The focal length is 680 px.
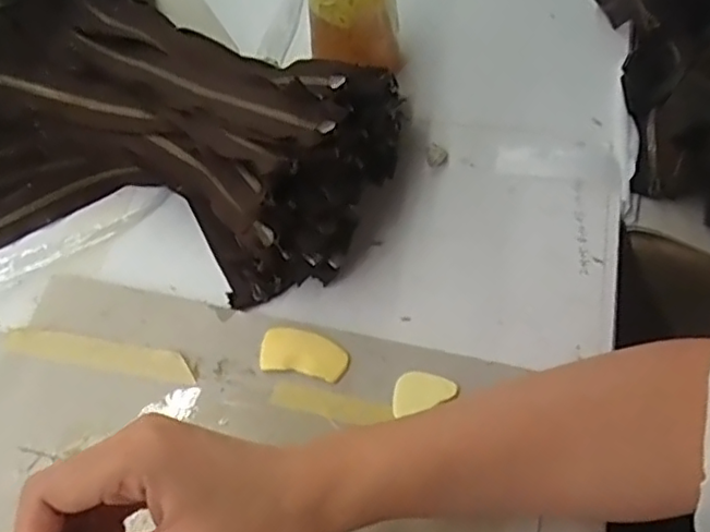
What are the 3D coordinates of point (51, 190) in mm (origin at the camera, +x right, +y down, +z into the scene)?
(-212, -53, 475)

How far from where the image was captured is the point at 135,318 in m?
0.426

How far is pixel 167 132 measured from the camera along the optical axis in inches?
17.44

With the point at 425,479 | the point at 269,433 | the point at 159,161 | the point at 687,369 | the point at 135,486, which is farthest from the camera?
the point at 159,161

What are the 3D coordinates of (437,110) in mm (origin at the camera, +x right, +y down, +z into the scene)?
(59, -111, 486)

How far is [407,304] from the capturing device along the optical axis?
42.6 centimetres

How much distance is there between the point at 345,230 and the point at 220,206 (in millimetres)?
78

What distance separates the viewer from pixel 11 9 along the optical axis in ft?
1.542

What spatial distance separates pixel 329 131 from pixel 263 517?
0.694 feet

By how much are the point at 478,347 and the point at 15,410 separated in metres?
0.283

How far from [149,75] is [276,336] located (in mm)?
200

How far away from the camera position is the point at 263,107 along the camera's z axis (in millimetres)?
417

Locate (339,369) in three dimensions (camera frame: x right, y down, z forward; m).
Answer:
(-0.009, 0.062, 0.407)

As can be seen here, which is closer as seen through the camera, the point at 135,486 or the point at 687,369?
the point at 135,486

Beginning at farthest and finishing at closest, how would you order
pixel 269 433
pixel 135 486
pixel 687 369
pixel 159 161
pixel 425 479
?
pixel 159 161 → pixel 269 433 → pixel 687 369 → pixel 425 479 → pixel 135 486

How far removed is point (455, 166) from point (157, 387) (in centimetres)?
24.5

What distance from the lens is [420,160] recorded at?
0.473 metres

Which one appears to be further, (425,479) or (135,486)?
(425,479)

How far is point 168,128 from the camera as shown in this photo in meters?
0.444

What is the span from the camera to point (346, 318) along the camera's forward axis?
425 millimetres

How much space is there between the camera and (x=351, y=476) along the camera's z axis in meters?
0.291

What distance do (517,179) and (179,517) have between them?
12.08 inches
